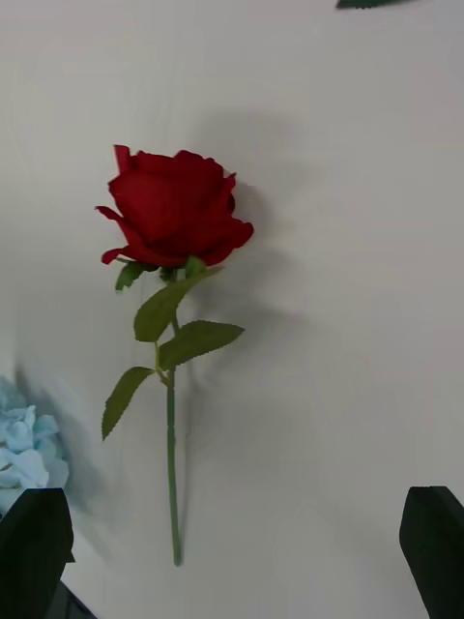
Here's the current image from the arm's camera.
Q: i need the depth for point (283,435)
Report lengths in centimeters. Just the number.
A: 24.2
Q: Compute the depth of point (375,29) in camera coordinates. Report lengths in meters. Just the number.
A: 0.185
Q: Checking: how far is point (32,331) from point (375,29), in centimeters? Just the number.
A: 37.5
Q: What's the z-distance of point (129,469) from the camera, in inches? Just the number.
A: 13.0
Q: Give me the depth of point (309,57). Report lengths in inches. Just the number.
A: 8.0
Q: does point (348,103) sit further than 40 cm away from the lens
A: nope
